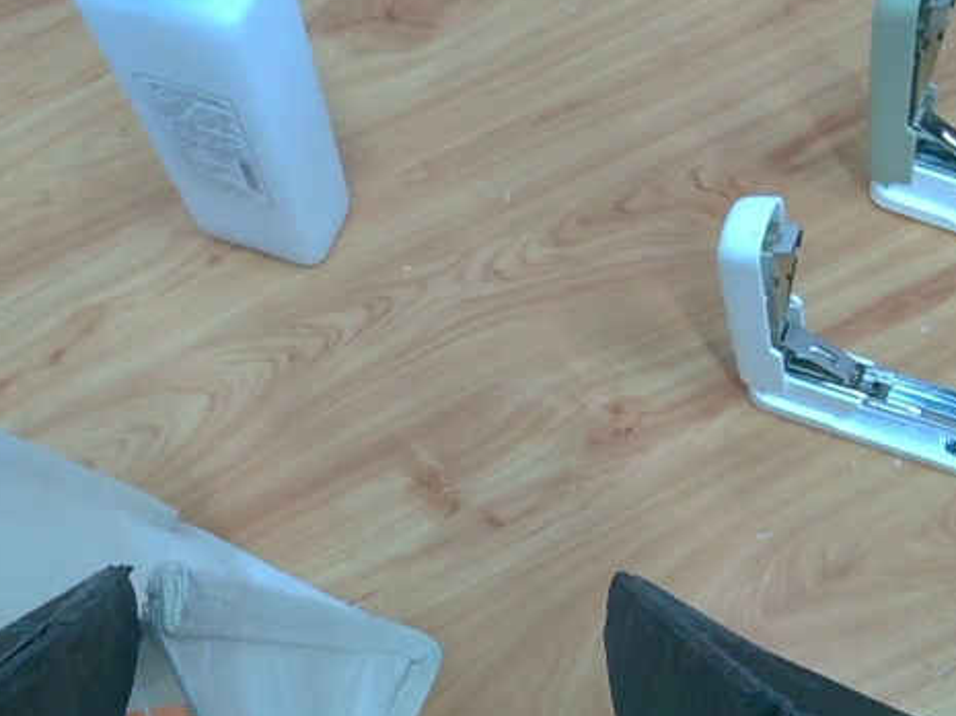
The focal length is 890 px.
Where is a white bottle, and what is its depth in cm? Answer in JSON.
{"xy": [206, 50], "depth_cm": 32.3}
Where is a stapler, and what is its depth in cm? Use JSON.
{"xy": [952, 184], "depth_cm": 40.0}
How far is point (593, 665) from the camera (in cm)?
37.9
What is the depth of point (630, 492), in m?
0.400
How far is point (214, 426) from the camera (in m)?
0.438
